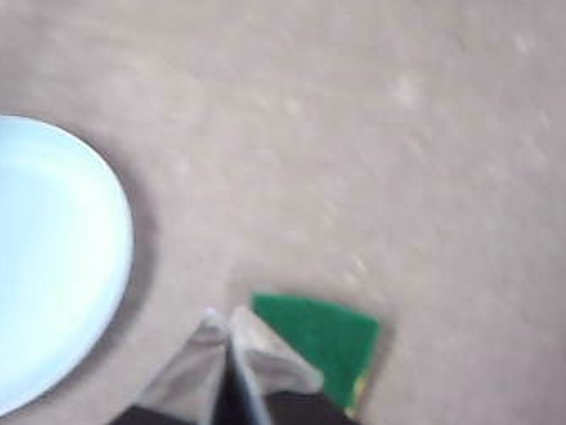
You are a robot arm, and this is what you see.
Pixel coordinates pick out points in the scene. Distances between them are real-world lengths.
The estimated distance from point 259,128 to point 375,68 is 9.1 centimetres.
As the crow flies, point 499,138 to point 172,209 is 20.9 centimetres.
Point 259,128 appears at a camera distance of 49.8 centimetres.
